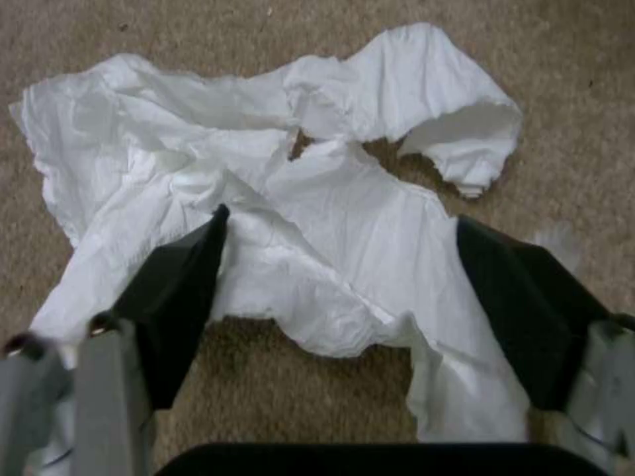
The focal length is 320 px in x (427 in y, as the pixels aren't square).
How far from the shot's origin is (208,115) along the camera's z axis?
148 millimetres

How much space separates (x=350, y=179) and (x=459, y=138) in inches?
2.04

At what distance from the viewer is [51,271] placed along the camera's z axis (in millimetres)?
148

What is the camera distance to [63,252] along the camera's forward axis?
150 millimetres

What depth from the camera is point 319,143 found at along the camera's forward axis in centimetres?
14.7

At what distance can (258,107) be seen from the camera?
0.489 ft

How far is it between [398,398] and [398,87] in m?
0.10

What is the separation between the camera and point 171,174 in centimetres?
13.4

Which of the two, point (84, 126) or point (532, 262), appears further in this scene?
point (84, 126)

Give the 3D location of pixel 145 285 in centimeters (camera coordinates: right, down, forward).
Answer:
(-4.8, 1.0, 8.9)

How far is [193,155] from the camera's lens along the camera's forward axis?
14.0 centimetres

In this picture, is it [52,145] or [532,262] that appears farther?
[52,145]

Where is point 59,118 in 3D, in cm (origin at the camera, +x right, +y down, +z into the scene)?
(-11.1, -3.8, 13.7)

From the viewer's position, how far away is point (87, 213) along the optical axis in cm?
13.5

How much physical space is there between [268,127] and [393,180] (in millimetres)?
60

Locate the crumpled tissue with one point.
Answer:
(278, 218)
